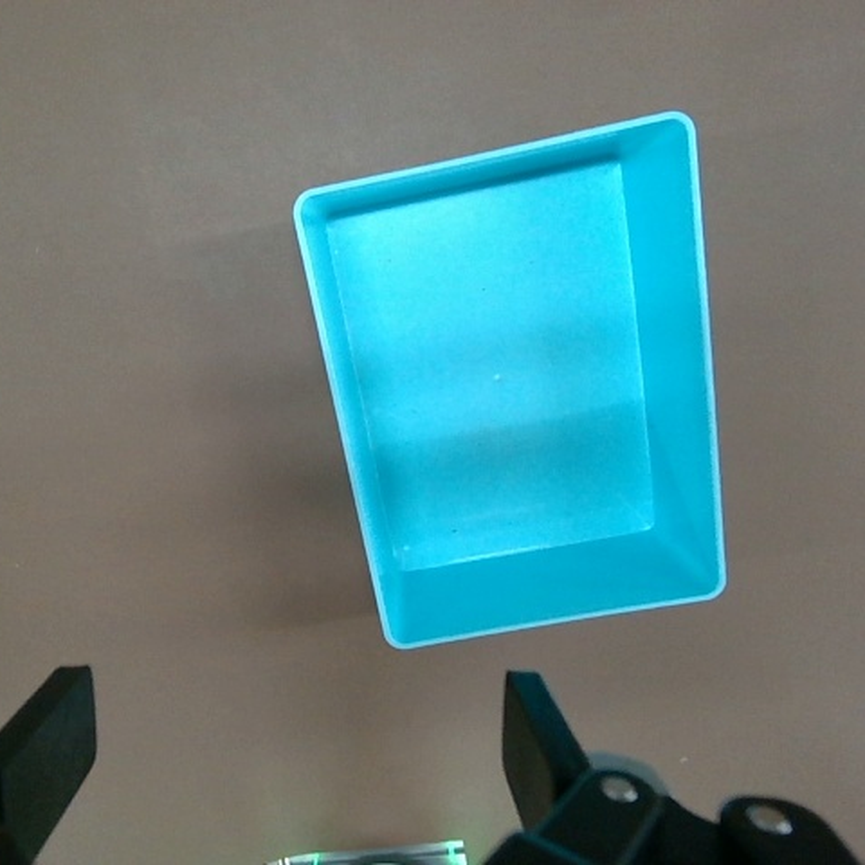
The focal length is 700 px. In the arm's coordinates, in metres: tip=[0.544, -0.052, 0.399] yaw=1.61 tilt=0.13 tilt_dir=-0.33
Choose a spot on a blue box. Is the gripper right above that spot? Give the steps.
Blue box: at (510, 298)
Where the gripper would land: (356, 398)
Offset right in the picture ≈ 0.117 m
Offset up in the picture ≈ 0.070 m
Picture right, in the arm's axes = (cos(yaw), sin(yaw)) = (cos(1.61), sin(1.61)) = (-0.039, 0.999)
Picture up, in the arm's axes = (-sin(yaw), cos(yaw)) = (-0.999, -0.039)
Move = offset right × picture right + offset up × picture up = 0.117 × (-0.039, 0.999) + 0.070 × (-0.999, -0.039) = (-0.074, 0.114) m
Target = tip + move = (0.544, -0.052) + (-0.074, 0.114) = (0.470, 0.062) m
Distance to move = √((-0.074)² + 0.114²) = 0.136 m
Lined up (within 0.02 m)? 0.136 ≥ 0.02, so no
